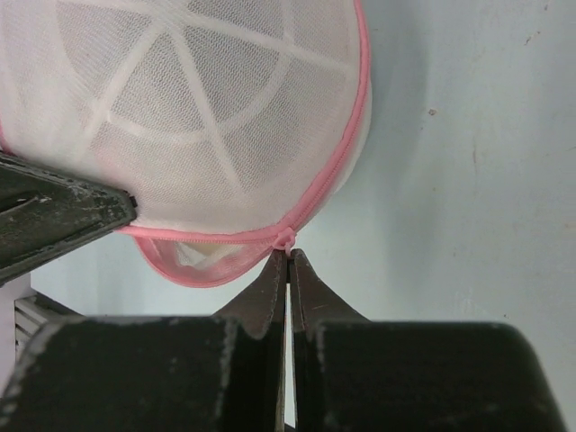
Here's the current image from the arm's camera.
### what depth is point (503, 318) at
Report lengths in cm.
I'd estimate 19.9cm.

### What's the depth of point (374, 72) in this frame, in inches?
About 9.1in.

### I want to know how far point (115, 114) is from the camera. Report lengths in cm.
Point (115, 114) sits about 12.8cm away.

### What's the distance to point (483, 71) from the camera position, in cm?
Roughly 19.7cm from the viewpoint.

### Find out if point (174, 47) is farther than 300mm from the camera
No

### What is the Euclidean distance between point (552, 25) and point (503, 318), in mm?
Around 158mm, point to point.

